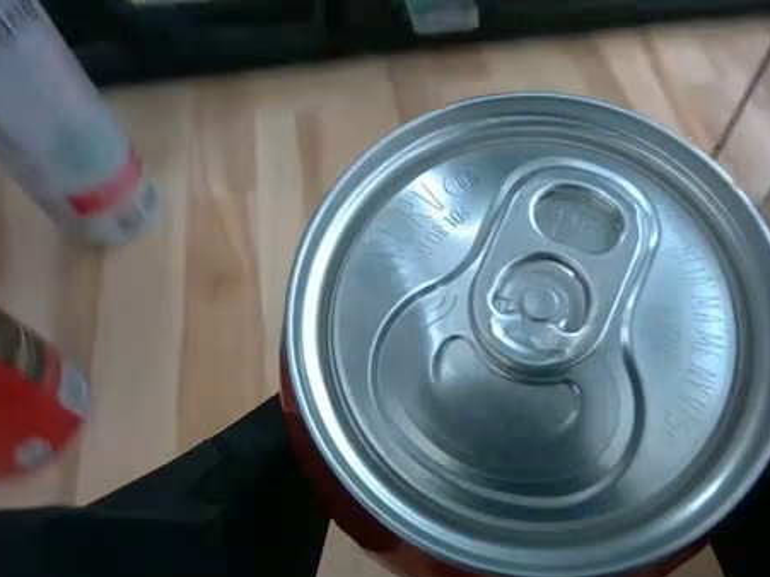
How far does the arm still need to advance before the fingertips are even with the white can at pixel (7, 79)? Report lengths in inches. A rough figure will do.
6 in.
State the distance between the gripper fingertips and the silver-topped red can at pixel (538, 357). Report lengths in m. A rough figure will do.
0.04 m.
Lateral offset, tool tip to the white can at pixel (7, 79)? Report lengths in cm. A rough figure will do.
Left by 20 cm.
